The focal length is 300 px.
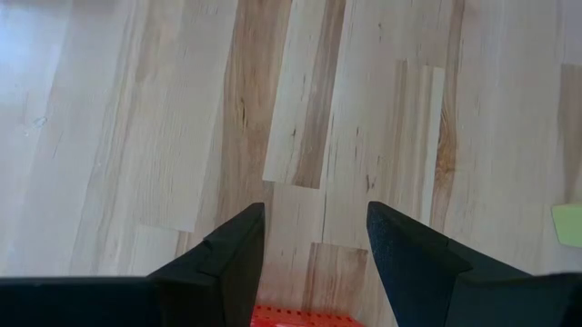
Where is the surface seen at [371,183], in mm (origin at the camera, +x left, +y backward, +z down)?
(-61, -228, 14)

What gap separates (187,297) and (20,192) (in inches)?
10.30

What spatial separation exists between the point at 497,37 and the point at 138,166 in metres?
0.309

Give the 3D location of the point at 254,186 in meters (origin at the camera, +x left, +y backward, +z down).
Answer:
(0.030, -0.226, 0.016)

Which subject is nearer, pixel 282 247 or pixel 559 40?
pixel 282 247

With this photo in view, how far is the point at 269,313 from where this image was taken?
202 mm

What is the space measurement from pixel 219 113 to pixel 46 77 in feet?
0.464

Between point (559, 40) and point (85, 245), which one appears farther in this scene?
point (559, 40)

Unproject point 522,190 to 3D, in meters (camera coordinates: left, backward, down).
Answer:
(-0.180, -0.229, 0.019)

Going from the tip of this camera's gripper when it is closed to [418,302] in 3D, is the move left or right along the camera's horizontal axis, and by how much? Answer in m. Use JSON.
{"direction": "right", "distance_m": 0.021}

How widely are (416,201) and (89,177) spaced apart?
25.3 centimetres

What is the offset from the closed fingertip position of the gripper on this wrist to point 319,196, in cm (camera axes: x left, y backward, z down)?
(-1.0, -11.7, 0.4)

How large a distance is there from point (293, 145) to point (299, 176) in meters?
0.025

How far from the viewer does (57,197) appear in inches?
8.76

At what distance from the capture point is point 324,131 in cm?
23.2

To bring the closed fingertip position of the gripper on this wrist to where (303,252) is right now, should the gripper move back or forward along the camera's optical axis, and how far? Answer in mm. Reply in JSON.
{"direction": "forward", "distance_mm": 112}

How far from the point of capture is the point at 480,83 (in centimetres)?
23.8

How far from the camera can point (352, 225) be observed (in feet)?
0.736

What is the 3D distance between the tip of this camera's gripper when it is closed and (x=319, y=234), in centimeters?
11.9

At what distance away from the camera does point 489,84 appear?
238 millimetres

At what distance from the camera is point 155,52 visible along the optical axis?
0.236 meters

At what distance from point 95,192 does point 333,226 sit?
0.602ft

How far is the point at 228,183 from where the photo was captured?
0.226 meters

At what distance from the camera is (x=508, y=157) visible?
0.231 meters
